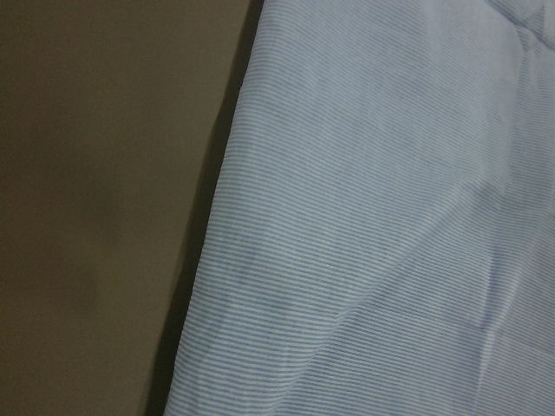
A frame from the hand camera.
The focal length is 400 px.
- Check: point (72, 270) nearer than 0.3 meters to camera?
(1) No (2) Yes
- 2
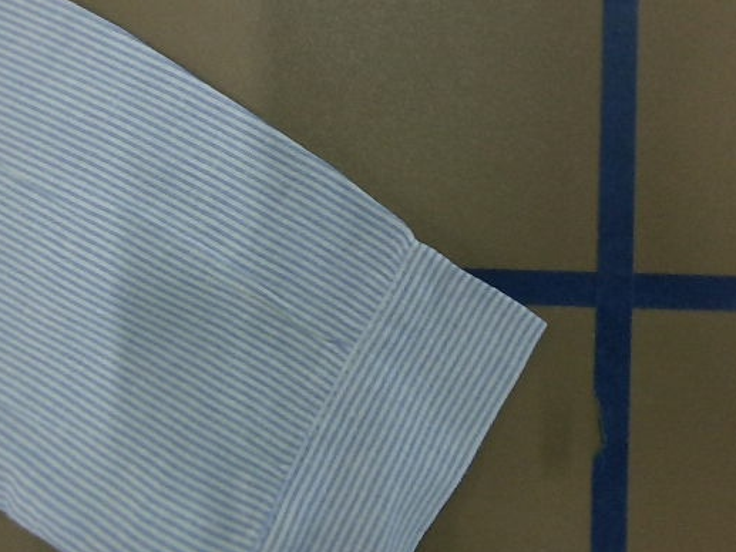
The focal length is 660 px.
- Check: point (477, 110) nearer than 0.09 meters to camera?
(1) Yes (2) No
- 2
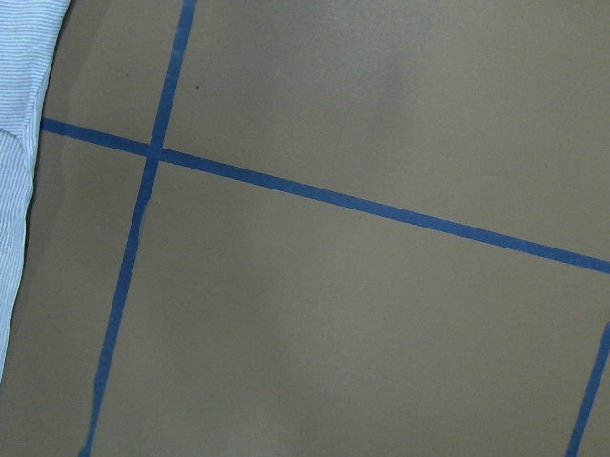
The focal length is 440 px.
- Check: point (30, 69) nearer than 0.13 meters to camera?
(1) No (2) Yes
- 1
